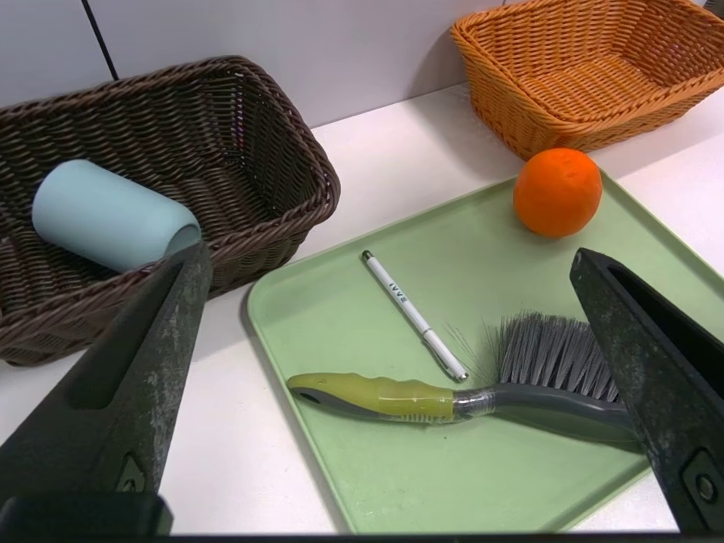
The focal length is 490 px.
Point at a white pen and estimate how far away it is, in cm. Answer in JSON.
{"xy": [453, 368], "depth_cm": 36.7}
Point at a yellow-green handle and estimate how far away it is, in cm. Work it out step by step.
Location: (386, 398)
Edge pixels: (288, 387), (452, 405)
Apparent size = sqrt((452 - 288)**2 + (405 - 387)**2) = 165 px
True size ~ 11.4 cm
Depth = focal length * true size / apparent size = 490 * 11.4 / 165 = 33.9 cm
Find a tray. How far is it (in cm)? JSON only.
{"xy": [486, 473], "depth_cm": 33.2}
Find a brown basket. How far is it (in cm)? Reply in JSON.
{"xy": [590, 69], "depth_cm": 60.2}
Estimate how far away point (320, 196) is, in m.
0.337
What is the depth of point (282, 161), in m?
0.401
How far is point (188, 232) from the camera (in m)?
0.376
